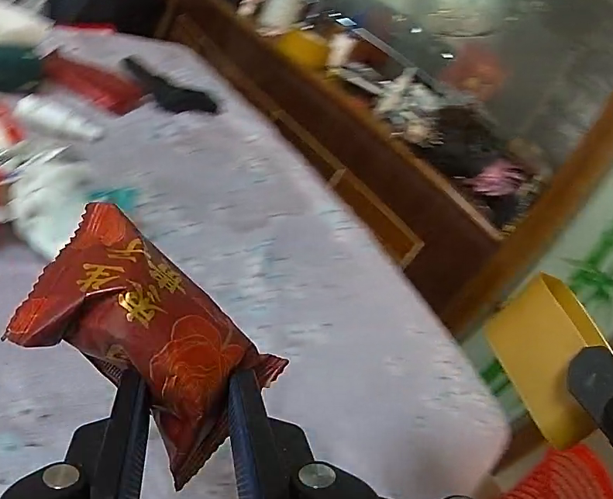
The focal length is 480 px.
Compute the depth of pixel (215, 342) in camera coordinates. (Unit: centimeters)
11.3 cm
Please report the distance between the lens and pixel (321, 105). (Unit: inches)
35.8 in
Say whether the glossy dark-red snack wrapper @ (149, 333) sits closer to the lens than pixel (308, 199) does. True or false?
True
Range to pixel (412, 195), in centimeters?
82.3 cm
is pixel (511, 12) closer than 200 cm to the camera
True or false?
True
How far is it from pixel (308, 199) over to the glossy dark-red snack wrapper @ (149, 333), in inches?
22.2 in
